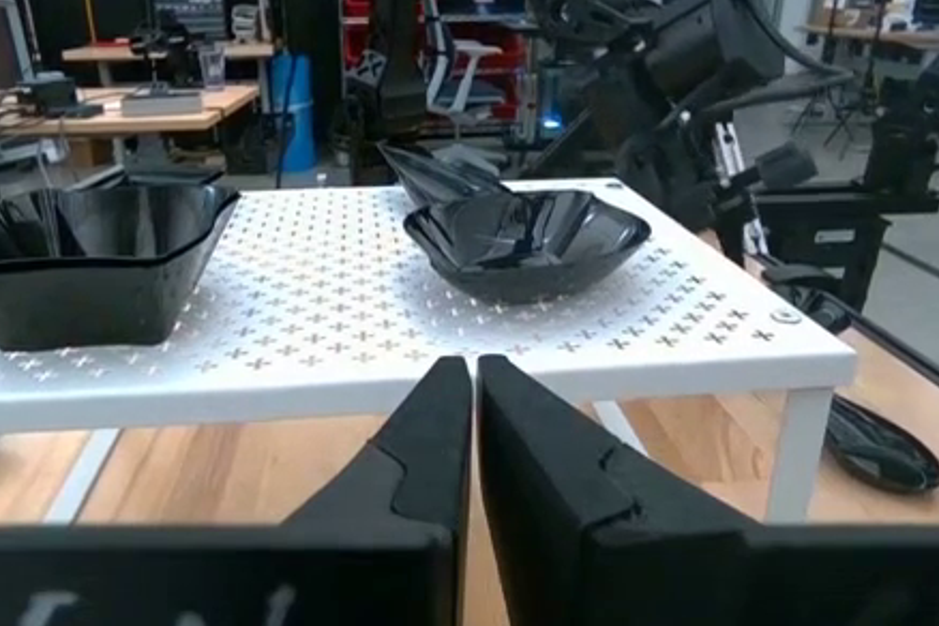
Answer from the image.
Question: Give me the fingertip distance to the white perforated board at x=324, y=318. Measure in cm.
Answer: 13.8

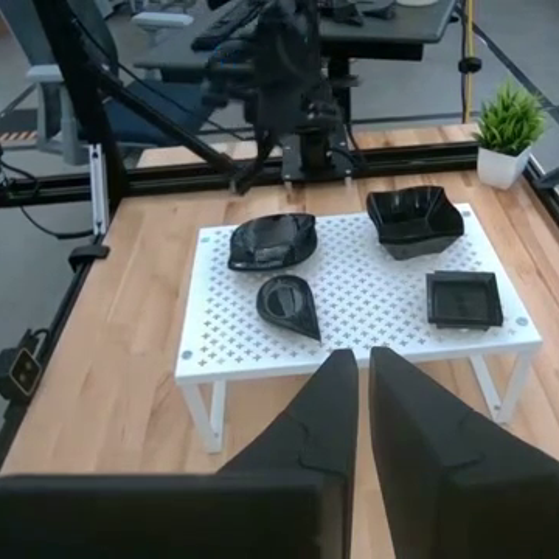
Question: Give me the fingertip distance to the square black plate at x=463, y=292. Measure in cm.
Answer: 37.0

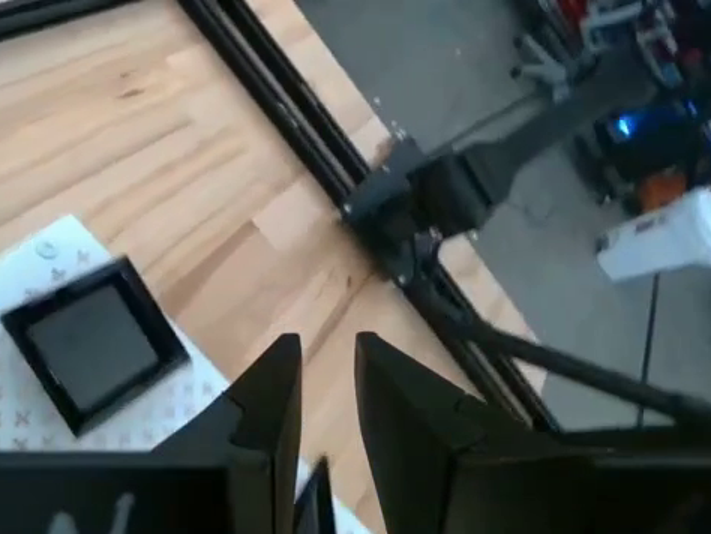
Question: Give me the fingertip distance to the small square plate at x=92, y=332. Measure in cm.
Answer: 15.5

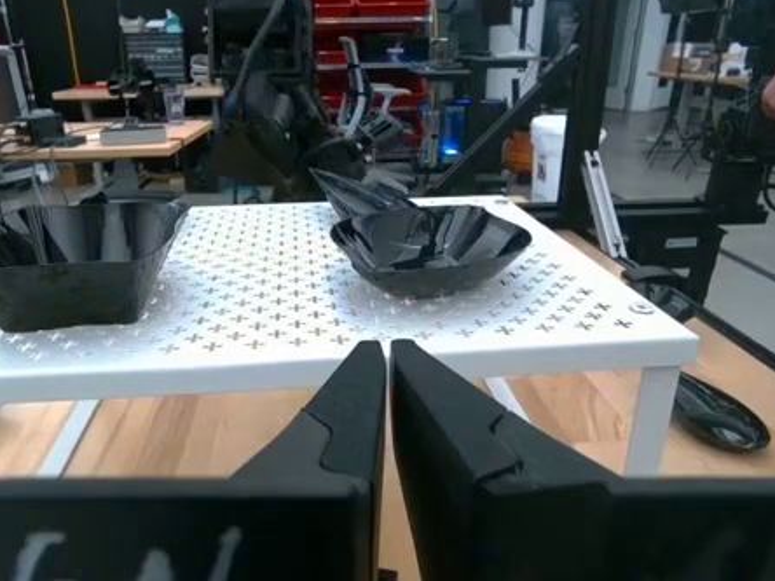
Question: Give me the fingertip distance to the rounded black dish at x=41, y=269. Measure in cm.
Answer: 14.6

